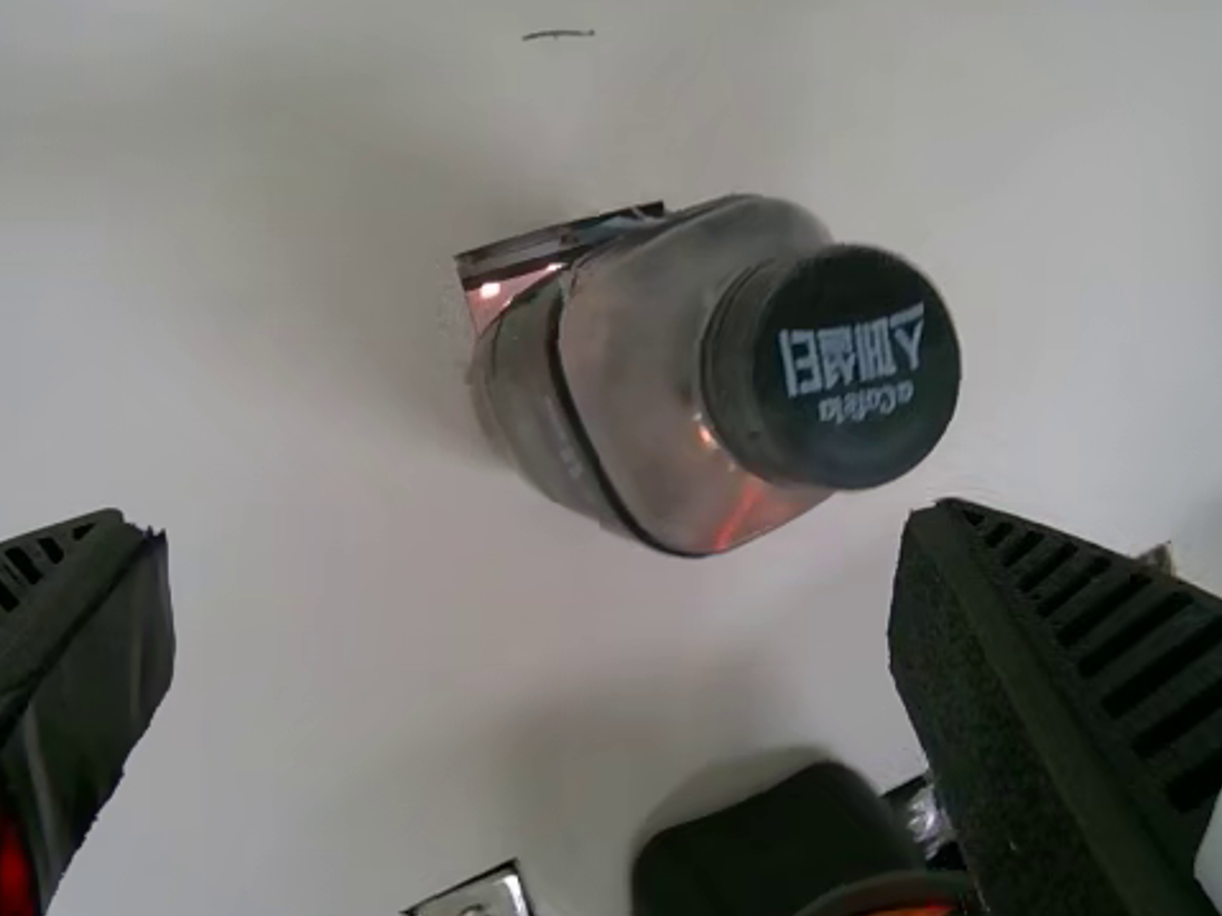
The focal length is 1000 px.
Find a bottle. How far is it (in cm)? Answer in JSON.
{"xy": [720, 371], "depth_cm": 16.6}
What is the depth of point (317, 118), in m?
0.285
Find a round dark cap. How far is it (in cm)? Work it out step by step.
Location: (830, 348)
Edge pixels: (702, 367), (960, 367)
Span in the image = 960 − 702 = 258 px
Actual span ≈ 4.2 cm
Depth = focal length × actual span / span in the image = 1000 × 4.2 / 258 = 16.3 cm
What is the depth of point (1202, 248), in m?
0.388
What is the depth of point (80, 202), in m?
0.267
